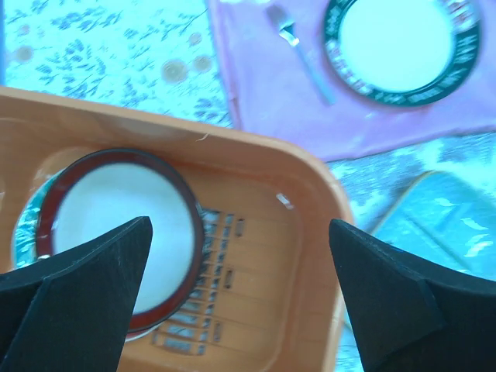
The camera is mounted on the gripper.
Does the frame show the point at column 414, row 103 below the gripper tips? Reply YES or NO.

NO

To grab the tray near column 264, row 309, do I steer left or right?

right

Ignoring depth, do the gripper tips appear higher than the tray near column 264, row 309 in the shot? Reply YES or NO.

YES

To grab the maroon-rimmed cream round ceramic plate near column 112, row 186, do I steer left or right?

left

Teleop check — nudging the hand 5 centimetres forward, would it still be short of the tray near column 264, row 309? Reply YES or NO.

NO

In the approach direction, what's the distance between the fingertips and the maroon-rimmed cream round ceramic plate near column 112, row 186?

approx. 14.3 centimetres

